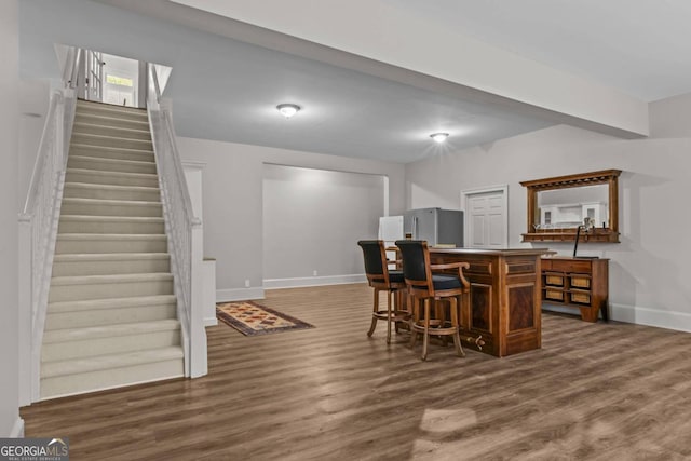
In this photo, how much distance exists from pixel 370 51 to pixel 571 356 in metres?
3.23

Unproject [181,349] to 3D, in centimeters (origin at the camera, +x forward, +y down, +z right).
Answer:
(326, 96, -132)

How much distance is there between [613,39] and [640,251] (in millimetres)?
3019

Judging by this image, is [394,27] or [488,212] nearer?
[394,27]

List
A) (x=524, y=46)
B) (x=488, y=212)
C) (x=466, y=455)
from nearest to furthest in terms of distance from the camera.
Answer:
(x=466, y=455) < (x=524, y=46) < (x=488, y=212)

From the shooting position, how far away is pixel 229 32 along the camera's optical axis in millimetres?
2650

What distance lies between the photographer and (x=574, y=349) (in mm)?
3990

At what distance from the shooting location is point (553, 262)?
571cm

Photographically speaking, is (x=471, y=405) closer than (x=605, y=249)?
Yes

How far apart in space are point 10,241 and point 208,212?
4.97 metres

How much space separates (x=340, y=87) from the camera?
181 inches

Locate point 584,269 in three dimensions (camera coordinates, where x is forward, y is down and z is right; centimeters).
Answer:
(537, 52, 319)

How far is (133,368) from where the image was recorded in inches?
120

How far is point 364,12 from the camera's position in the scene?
2.92 meters

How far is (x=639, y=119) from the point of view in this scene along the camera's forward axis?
5.07 m

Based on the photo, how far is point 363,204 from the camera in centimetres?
1009

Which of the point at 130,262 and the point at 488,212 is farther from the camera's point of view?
the point at 488,212

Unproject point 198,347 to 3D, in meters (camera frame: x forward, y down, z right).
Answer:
(3.20, 0.93, -1.17)

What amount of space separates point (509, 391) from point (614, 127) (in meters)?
3.65

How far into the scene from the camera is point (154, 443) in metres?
2.16

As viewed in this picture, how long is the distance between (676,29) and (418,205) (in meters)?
5.81

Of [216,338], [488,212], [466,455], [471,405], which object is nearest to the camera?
[466,455]

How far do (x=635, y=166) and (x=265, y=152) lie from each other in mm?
5821
